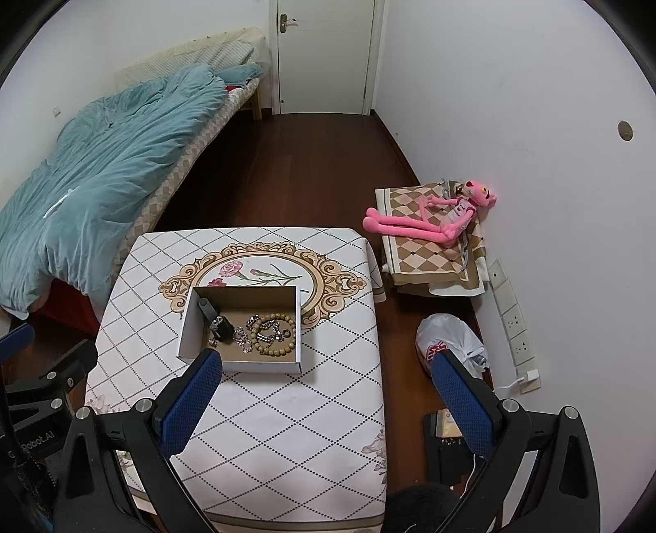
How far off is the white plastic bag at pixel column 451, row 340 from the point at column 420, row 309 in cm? 23.7 cm
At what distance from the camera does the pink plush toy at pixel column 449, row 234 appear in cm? 71.7 cm
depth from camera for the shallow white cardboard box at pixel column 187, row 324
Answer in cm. 34.2 cm
